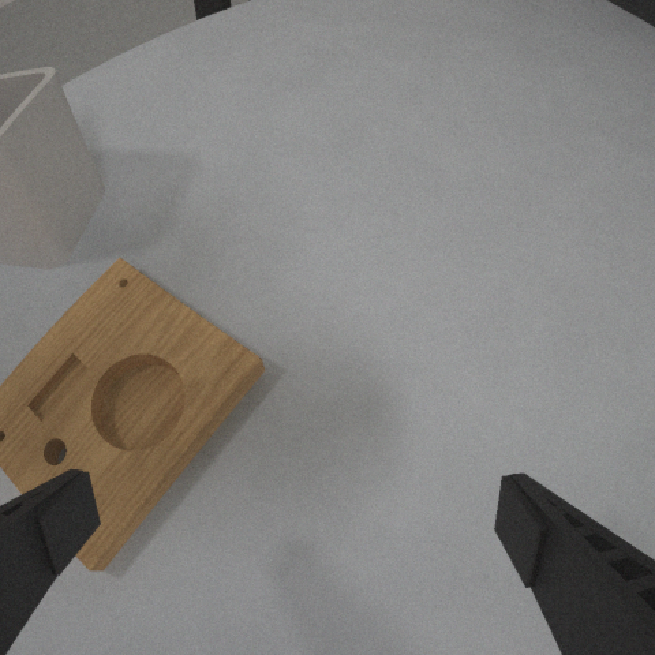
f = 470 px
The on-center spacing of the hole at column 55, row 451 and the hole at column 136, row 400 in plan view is 42 millimeters.
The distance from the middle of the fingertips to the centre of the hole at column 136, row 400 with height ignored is 80 millimeters.
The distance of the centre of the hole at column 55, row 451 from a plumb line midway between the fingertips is 102 millimeters.
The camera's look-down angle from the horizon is 61 deg.
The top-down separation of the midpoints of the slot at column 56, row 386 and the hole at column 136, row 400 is 40 millimeters.
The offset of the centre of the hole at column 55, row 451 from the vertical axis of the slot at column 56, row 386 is 29 millimeters.
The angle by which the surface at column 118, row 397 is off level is 0 deg.
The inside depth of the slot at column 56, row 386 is 5 millimeters.
